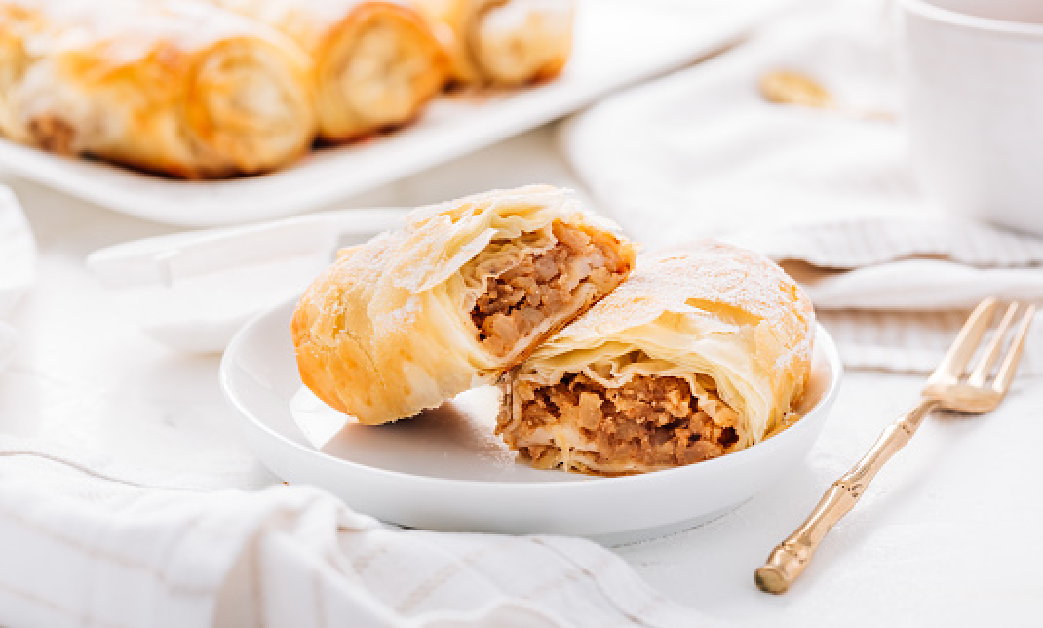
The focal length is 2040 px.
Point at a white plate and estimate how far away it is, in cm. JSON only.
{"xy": [478, 461], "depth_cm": 56.2}
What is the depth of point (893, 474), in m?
0.572
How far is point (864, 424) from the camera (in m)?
0.605
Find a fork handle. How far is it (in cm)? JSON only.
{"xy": [837, 504], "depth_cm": 53.2}
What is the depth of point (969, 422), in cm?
60.4
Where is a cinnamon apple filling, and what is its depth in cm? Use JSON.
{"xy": [620, 424], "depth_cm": 55.2}
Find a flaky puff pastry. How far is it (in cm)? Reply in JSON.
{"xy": [453, 299], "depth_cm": 56.5}
